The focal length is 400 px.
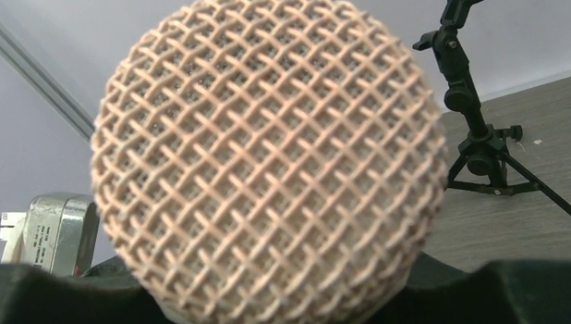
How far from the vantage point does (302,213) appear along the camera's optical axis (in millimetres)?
60

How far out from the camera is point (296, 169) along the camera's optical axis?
0.201 ft

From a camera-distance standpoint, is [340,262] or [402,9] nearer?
[340,262]

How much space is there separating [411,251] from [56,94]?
884 mm

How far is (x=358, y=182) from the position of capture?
0.062m

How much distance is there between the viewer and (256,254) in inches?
2.28

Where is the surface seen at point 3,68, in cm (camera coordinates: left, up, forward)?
(52.7, 17.5, 73.8)

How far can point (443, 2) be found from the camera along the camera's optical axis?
19.78 inches

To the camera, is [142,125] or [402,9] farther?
[402,9]

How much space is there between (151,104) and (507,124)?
1.651ft

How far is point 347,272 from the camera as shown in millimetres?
58

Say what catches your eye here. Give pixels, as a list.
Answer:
- ring mount (454, 61)

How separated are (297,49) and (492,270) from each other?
0.144 ft

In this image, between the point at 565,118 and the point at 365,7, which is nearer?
the point at 565,118

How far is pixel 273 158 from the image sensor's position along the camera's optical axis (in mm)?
62

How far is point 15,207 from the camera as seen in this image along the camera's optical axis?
710 mm

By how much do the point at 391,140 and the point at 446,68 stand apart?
11.00 inches

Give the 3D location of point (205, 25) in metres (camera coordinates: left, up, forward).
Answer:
(0.014, 0.023, 0.067)
